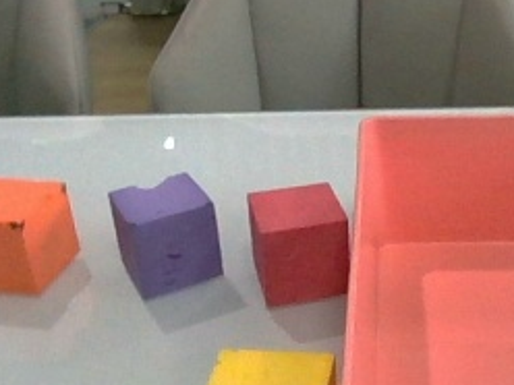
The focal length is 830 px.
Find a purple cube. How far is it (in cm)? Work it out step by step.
Location: (168, 234)
Edges: (156, 186), (182, 286)
Span in pixels = √((182 − 156)² + (286 − 186)²) = 103 px
Actual span ≈ 7.3 cm
Depth = focal length × actual span / span in pixels = 830 × 7.3 / 103 = 58.8 cm
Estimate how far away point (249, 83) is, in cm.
102.3
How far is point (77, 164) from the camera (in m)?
0.784
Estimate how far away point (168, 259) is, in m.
0.570
